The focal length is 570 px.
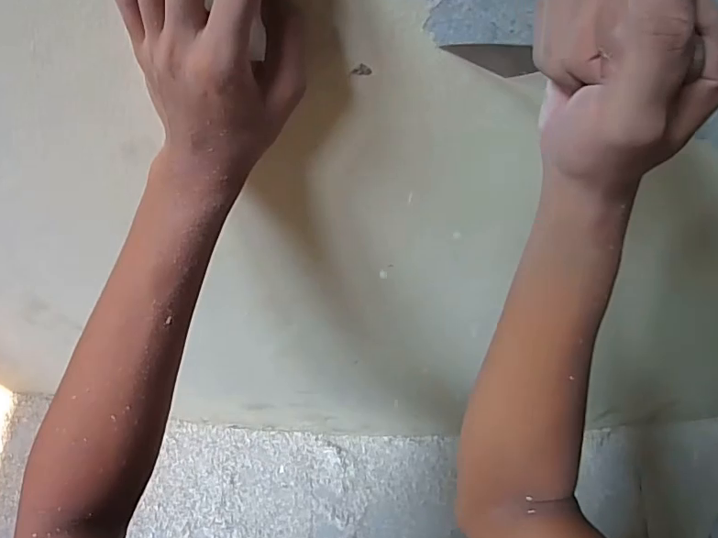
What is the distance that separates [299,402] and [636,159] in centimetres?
63.6

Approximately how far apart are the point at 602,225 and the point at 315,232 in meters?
0.260

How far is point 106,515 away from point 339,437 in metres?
0.571

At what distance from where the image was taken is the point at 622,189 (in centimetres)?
21.6

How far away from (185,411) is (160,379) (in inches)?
20.48

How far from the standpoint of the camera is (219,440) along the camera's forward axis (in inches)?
32.08

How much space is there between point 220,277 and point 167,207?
185mm

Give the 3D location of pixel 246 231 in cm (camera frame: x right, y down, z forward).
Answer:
(-8.9, -2.9, 44.4)

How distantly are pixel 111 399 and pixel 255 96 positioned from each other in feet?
0.635

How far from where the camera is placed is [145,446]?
0.325 metres

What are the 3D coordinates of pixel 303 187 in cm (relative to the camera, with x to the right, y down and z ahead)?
(-4.0, -5.9, 40.5)

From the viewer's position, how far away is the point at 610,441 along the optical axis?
0.957 metres

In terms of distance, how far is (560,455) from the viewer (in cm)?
33.1

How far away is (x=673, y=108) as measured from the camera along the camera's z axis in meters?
0.170

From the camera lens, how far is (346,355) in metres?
0.639

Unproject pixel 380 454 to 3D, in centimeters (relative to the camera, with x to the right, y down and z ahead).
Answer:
(4.0, 29.2, 86.0)

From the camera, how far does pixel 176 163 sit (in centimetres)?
31.0

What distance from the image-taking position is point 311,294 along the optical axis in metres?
0.525
